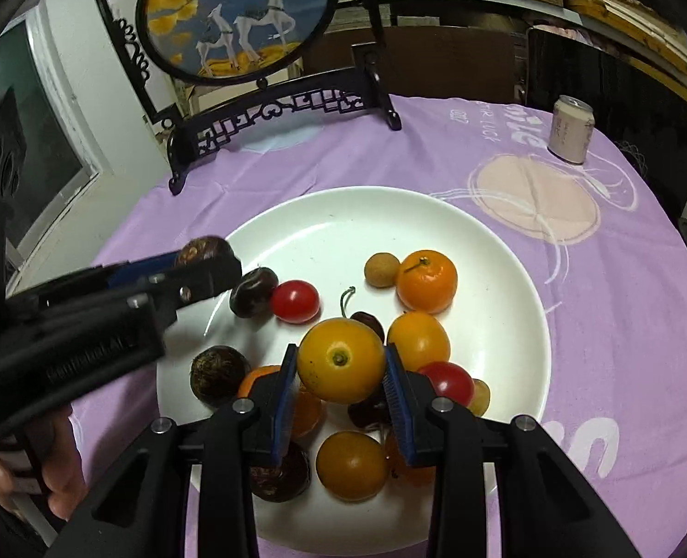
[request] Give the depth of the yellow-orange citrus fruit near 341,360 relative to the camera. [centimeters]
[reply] approx. 9.6 cm
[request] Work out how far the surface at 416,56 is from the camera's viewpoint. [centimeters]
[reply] approx. 75.9 cm
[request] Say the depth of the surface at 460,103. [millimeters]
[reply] approx. 427 mm
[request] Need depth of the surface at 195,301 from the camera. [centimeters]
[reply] approx. 11.3 cm
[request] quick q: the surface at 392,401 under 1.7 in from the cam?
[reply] no
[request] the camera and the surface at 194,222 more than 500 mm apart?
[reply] no
